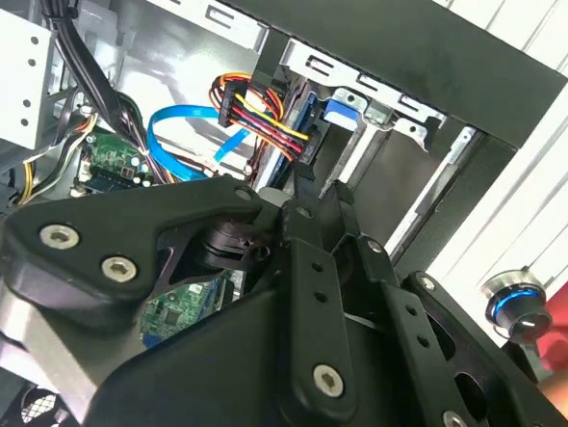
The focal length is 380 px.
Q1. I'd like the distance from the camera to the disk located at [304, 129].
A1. 203 mm

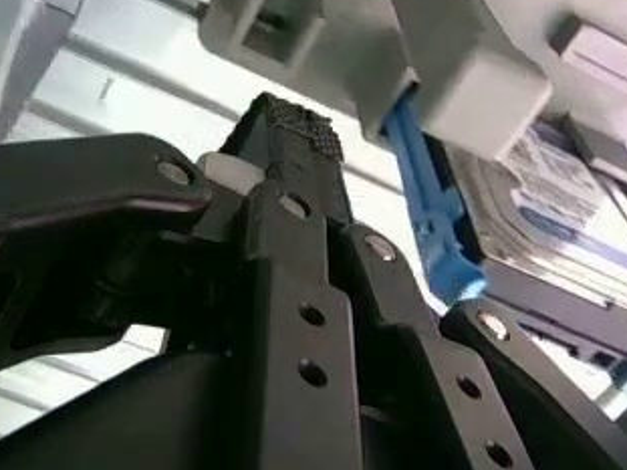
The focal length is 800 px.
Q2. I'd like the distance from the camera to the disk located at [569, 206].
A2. 302 mm

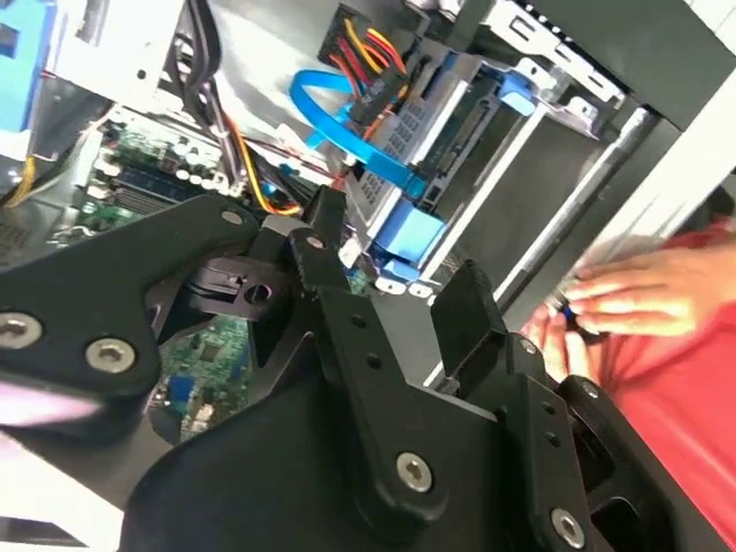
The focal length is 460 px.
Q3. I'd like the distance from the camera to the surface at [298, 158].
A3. 295 mm

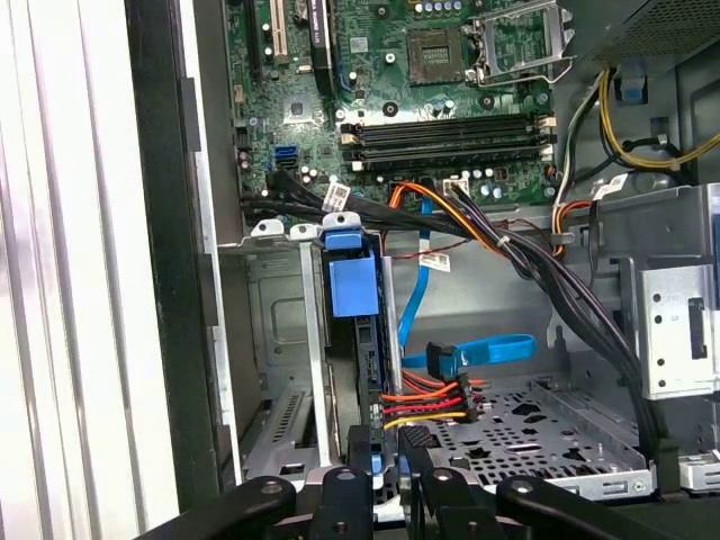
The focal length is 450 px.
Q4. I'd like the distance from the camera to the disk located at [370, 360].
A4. 214 mm

